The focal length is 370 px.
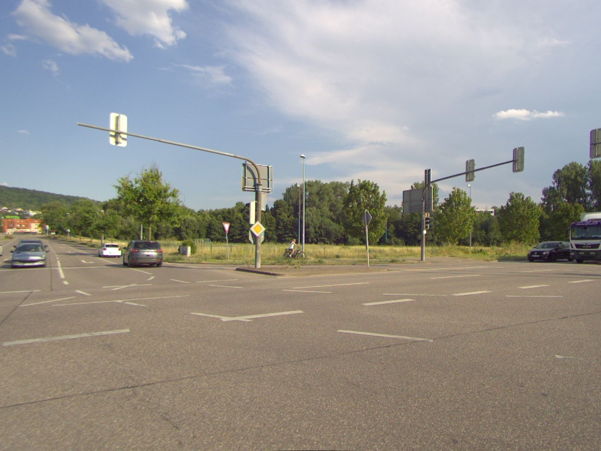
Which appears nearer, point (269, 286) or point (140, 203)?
point (269, 286)

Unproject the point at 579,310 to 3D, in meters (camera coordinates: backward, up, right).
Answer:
(-6.63, -1.51, 5.16)

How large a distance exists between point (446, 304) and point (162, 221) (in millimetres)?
39622

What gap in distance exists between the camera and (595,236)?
23184 millimetres

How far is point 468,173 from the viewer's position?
23.3m

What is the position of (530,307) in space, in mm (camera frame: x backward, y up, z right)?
(-6958, -1519, 4452)

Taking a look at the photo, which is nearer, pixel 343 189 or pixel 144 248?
pixel 144 248

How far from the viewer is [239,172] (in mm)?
19177

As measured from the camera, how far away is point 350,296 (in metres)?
8.66

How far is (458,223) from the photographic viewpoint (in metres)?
50.1

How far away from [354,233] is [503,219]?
92.5ft

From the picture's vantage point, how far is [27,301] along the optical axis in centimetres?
842

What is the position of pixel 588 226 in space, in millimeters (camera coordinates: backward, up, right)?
(-24695, -31, 19837)

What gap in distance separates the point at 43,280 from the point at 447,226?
4875cm

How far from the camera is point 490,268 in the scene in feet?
55.6

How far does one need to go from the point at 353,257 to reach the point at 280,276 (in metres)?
12.4

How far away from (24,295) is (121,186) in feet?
101

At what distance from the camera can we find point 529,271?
14.5 metres

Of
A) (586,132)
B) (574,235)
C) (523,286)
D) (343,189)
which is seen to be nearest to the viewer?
(523,286)

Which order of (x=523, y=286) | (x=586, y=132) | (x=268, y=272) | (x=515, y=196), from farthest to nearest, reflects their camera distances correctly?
(x=515, y=196)
(x=586, y=132)
(x=268, y=272)
(x=523, y=286)

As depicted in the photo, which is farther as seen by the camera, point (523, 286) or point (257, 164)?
point (257, 164)

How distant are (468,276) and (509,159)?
1114 centimetres

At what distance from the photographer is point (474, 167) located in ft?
74.4
